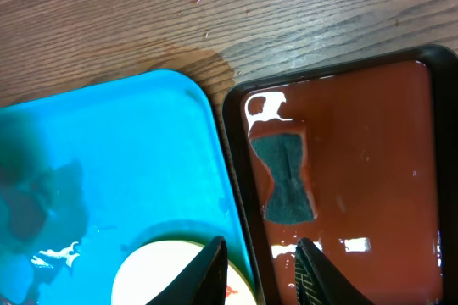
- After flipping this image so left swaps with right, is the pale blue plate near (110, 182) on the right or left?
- Right
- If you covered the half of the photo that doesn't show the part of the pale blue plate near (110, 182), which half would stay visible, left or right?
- Left
